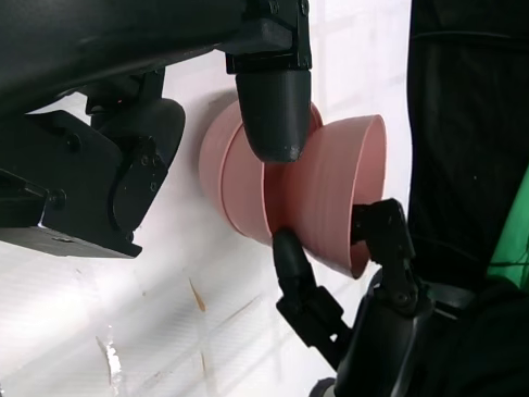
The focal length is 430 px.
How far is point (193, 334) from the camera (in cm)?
41.0
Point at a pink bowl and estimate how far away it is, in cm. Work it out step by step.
Position in the image: (338, 174)
Opposite edges: (318, 258), (346, 119)
Size in the image = √((346 − 318)² + (258 − 119)²) = 142 px
Physical size ≈ 10.0 cm
Distance from the camera = focal length × physical size ÷ size in the image = 430 × 10.0 ÷ 142 = 30.3 cm
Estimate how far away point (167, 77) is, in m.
0.317
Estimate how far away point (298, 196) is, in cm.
30.2
